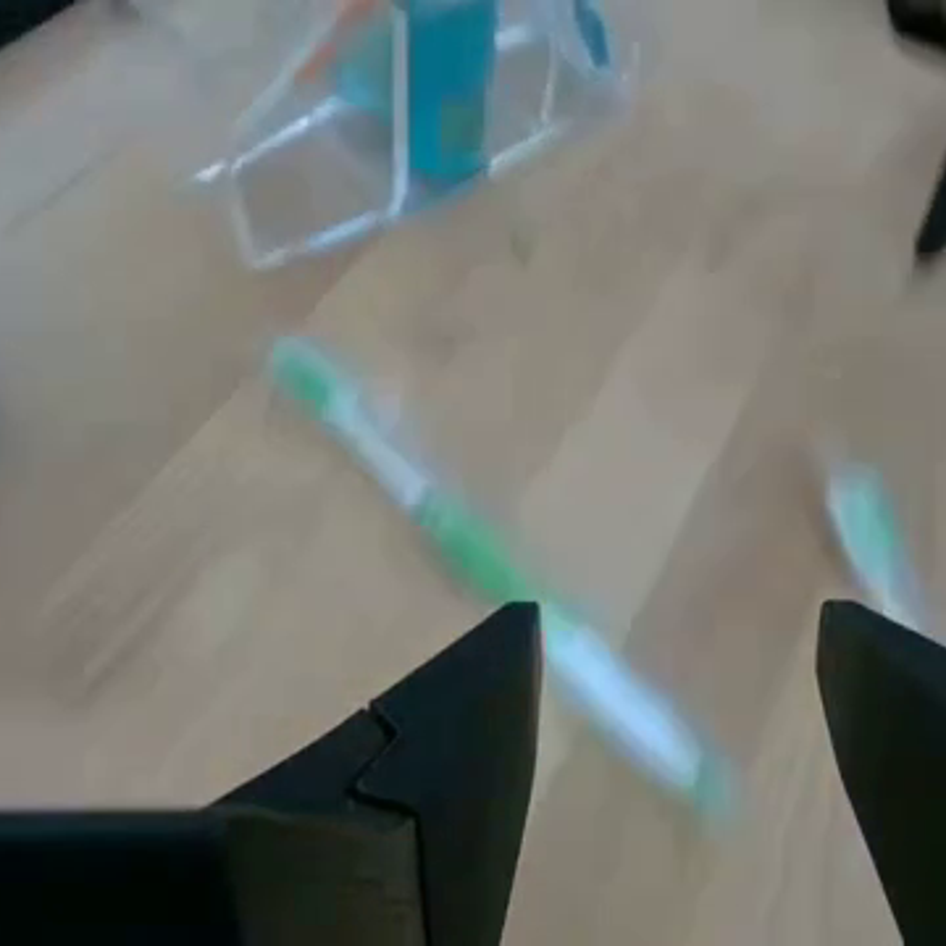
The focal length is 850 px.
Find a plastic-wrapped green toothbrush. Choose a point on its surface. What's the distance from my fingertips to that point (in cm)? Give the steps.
Where the fingertips would meet: pixel (674, 630), depth: about 11.0 cm
Plastic-wrapped green toothbrush: pixel (631, 713), depth: about 22.9 cm
Forward = object depth - fingertip depth = 22.9 - 11.0 = 11.9 cm
Right of the fingertips: about 0.0 cm
Down from the fingertips: about 4.3 cm
Straight-line distance = sqrt(forward^2 + right^2 + down^2) = sqrt(11.9^2 + 0.0^2 + 4.3^2) = 12.7 cm
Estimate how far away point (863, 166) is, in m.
0.362
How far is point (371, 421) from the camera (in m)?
0.261
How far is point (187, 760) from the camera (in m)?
0.211
